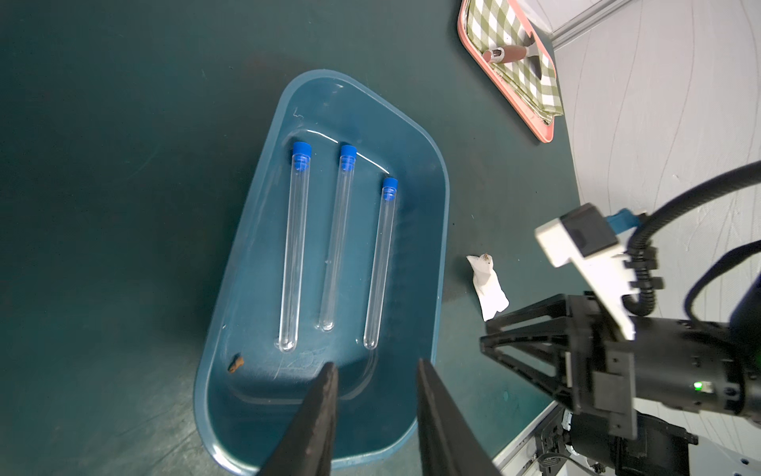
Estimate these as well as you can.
How far is the blue tub at 440,231 beyond where the jaws currently end, along the gripper axis (millimetres)? Roughly is fine. Leave out the unit. 152
Along the gripper's forward direction, how far do the fingertips have left to the orange crumb at 236,363 (millimetres)? Roughly is fine. Leave out the unit. 64
Could you work out how far sideways the hand needs to shift to line up with the orange crumb at 236,363 (millimetres)? Roughly is fine. left: 97
Which way, and how far, should the hand shift sideways to be centered on the blue tub at 440,231 (millimetres)? Roughly is fine. right: 58
